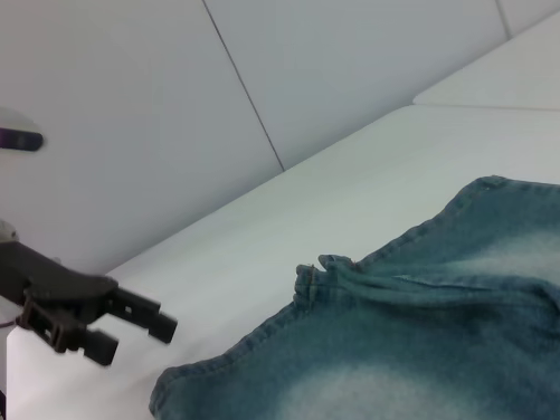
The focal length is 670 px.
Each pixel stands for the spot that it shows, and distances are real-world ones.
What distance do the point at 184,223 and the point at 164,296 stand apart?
0.699 feet

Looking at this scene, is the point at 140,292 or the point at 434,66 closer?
the point at 140,292

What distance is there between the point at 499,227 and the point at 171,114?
48.0cm

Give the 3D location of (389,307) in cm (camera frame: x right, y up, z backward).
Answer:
(7.2, -6.4, -44.7)

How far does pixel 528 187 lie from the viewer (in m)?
0.525

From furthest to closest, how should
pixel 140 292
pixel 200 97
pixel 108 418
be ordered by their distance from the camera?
pixel 200 97
pixel 140 292
pixel 108 418

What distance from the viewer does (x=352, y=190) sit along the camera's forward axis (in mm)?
729

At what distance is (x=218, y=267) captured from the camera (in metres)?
0.702

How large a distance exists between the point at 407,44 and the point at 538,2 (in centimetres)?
22.2

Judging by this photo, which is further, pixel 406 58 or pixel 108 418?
pixel 406 58

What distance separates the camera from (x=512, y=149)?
641 millimetres

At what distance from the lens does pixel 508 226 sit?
50.6 centimetres

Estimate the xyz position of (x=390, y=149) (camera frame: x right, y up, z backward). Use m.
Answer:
(0.131, 0.072, -0.796)

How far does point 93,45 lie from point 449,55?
1.614ft

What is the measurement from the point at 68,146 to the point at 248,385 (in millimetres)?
468

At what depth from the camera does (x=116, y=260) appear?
87.4 cm

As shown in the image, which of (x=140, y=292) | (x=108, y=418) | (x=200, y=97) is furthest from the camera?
(x=200, y=97)

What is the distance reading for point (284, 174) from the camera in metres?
0.890

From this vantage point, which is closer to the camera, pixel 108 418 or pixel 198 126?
pixel 108 418

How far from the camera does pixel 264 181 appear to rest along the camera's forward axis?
921 millimetres

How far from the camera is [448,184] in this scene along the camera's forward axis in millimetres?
632

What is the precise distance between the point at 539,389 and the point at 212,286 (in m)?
0.379

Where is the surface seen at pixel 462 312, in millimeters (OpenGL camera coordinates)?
(107, -60, -398)
